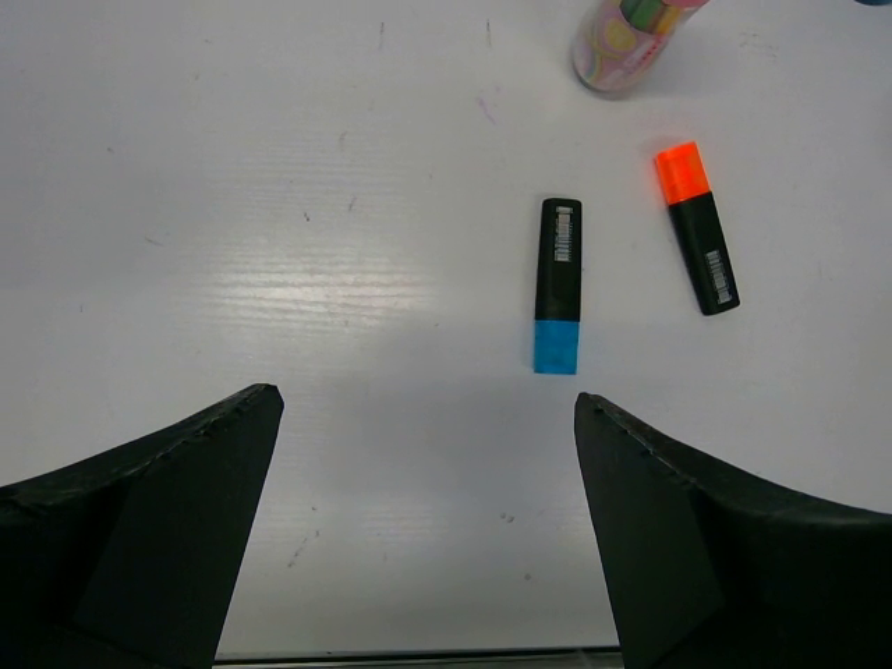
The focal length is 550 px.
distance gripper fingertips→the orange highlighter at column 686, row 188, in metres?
about 0.256 m

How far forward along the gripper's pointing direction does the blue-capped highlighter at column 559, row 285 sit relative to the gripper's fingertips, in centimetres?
about 14.8 cm

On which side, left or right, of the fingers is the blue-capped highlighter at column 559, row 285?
right

